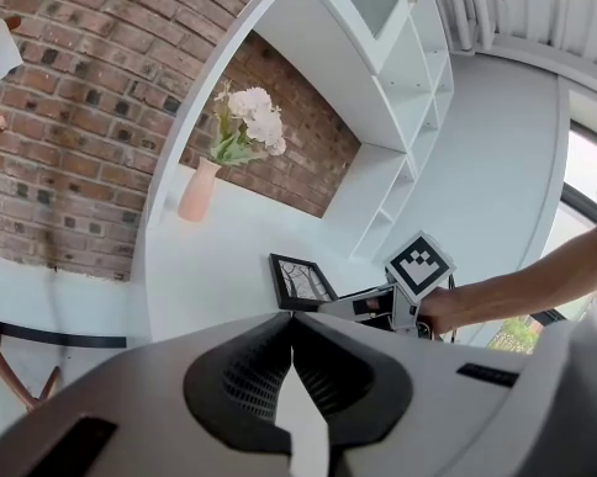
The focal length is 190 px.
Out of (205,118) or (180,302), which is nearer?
(180,302)

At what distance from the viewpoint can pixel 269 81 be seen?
49.2cm

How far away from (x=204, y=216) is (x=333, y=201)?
0.616m

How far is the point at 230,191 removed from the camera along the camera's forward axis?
0.550 m

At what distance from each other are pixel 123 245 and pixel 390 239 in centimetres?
140.8

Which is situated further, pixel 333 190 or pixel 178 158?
pixel 333 190

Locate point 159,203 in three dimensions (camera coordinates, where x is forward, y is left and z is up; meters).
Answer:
(0.249, 0.218, 0.050)

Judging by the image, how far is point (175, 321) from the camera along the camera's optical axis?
0.550 ft

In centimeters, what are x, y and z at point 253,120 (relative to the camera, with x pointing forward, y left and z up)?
(27.2, 7.5, 19.8)

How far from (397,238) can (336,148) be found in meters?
0.737

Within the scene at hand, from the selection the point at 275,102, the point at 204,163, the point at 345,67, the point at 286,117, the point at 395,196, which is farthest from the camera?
the point at 395,196

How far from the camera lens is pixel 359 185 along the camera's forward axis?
2.612 feet

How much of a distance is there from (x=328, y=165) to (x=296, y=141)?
0.244 meters

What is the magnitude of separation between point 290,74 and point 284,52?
0.423 ft

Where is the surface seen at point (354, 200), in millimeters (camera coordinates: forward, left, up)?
(806, -251, 167)

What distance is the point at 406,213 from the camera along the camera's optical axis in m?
1.167

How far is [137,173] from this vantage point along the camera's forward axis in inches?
16.31

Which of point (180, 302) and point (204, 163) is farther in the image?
point (204, 163)

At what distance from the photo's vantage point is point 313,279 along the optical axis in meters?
0.379

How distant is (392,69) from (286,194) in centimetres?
73.9

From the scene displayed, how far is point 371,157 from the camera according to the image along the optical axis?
30.31 inches

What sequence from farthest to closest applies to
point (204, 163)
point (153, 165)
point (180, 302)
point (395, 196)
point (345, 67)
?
point (395, 196) → point (153, 165) → point (345, 67) → point (204, 163) → point (180, 302)

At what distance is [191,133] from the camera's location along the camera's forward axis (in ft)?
1.482
